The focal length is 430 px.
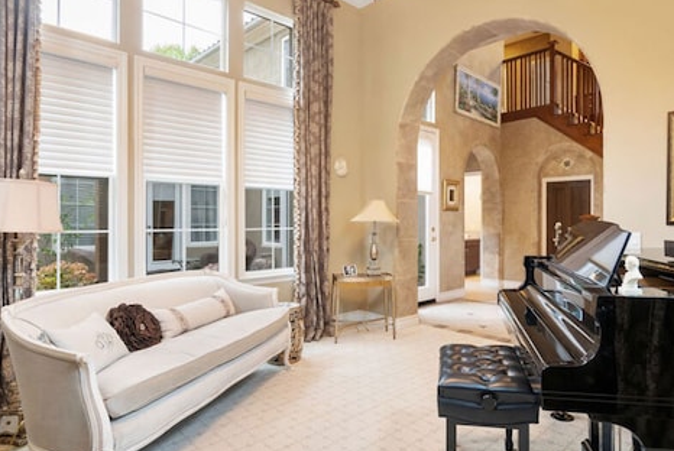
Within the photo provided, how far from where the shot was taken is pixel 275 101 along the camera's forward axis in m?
4.61

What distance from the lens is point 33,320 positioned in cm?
256

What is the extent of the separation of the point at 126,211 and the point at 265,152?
147cm

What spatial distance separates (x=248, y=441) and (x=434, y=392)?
4.52 ft

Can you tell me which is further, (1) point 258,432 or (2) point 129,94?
(2) point 129,94

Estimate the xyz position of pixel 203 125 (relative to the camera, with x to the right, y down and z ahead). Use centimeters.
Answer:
(-124, -95, 417)

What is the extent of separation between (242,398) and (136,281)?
1.19 metres

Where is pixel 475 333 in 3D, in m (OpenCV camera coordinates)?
(1.57, 1.22, 4.70)

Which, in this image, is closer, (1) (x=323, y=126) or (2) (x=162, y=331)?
(2) (x=162, y=331)

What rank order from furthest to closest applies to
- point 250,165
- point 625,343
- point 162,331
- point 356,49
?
point 356,49, point 250,165, point 162,331, point 625,343

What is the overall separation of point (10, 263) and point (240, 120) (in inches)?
86.4

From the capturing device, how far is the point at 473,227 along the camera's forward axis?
10.0 m

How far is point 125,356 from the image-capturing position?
2688 mm

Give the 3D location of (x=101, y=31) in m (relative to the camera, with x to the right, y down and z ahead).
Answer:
(-1.84, -1.55, 3.59)

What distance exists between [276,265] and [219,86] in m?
1.91

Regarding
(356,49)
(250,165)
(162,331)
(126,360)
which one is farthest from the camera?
(356,49)

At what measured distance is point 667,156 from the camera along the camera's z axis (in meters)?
2.89

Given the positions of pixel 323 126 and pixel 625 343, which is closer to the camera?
pixel 625 343

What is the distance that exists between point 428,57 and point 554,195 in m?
4.25

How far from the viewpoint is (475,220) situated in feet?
32.8

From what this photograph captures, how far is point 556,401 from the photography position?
1.45m

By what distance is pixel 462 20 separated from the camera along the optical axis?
431 cm

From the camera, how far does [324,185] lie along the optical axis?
4.84 metres
